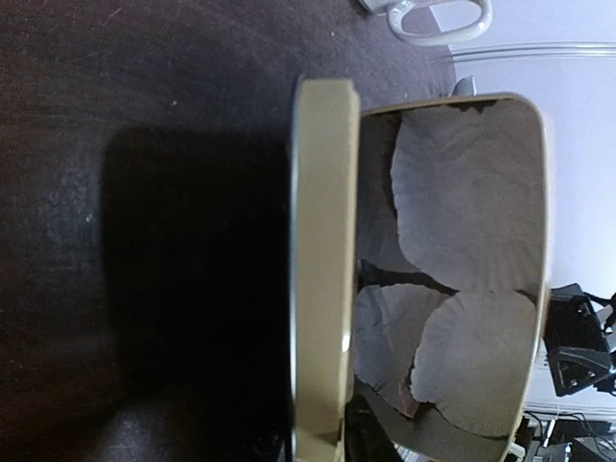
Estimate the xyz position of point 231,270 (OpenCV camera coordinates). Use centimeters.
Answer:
(-3.4, 1.2, 12.6)

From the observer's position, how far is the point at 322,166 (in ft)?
0.228

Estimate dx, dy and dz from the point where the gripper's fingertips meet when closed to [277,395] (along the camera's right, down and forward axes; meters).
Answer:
(-0.021, 0.025, 0.058)

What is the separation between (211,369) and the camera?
116 mm

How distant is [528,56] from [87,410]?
1.050 metres

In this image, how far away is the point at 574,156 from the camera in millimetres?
647

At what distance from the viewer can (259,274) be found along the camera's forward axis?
14.0cm

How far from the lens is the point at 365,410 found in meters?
0.080

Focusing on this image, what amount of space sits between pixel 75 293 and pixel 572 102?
1.007m

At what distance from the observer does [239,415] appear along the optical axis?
12.8 cm

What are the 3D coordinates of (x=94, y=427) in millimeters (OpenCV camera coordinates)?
(-69, 58, 73)

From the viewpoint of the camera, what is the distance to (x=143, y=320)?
0.093m

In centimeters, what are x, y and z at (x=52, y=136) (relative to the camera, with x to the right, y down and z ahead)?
(-7.2, -2.9, 6.5)

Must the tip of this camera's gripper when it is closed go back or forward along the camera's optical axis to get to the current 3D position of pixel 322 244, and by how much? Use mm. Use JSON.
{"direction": "back", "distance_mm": 23}

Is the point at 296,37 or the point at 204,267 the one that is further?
the point at 296,37

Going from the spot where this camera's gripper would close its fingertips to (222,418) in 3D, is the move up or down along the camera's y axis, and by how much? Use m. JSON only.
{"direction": "down", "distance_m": 0.022}

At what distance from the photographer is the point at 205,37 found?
0.107 meters

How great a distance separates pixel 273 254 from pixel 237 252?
2.3 centimetres

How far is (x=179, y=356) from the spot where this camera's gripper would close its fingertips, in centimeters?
5.3

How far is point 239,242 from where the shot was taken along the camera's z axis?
130 mm

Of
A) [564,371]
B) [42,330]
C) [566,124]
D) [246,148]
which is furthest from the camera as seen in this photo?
[566,124]

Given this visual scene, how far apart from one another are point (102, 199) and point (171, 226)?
0.027 meters

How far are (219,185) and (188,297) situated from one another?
4.4 cm

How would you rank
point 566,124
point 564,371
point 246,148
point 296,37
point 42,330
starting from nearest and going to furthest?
point 42,330
point 246,148
point 296,37
point 564,371
point 566,124

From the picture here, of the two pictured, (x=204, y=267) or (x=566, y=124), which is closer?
(x=204, y=267)

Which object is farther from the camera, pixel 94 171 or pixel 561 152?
pixel 561 152

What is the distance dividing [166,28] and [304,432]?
138 mm
